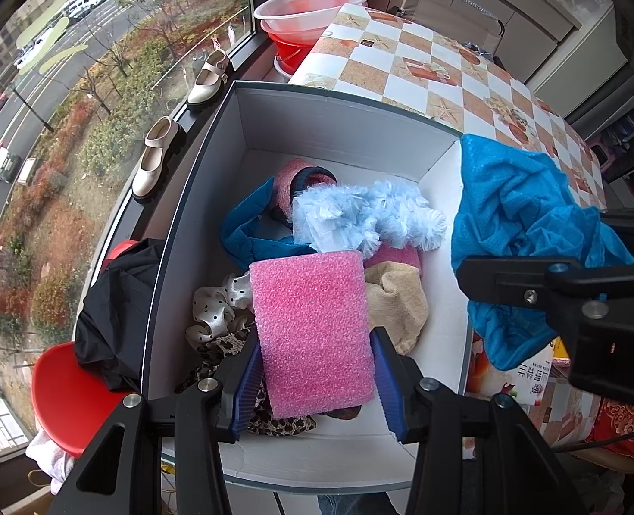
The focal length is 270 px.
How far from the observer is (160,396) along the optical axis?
0.136 metres

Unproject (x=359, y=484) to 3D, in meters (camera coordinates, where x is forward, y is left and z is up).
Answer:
(0.123, -0.027, -0.146)

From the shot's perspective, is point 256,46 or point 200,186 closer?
point 200,186

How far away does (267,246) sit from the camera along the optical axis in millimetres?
206

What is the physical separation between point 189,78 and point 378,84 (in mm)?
1862

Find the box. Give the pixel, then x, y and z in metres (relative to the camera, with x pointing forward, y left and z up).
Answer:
[186, 249], at (0.167, 0.090, 0.006)

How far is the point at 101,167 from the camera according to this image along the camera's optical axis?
128.1cm

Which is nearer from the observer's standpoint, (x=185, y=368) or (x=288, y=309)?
(x=288, y=309)

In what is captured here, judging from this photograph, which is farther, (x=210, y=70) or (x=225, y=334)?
(x=210, y=70)

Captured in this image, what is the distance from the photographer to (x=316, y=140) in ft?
0.797

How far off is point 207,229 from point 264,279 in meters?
0.124

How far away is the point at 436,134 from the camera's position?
0.654 ft

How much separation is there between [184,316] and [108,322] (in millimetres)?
307

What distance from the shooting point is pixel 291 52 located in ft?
2.372

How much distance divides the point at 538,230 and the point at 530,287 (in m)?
0.023

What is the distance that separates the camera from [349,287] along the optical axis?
0.104 metres

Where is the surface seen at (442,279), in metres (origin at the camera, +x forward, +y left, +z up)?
(0.198, -0.102, -0.017)

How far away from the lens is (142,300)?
363 millimetres
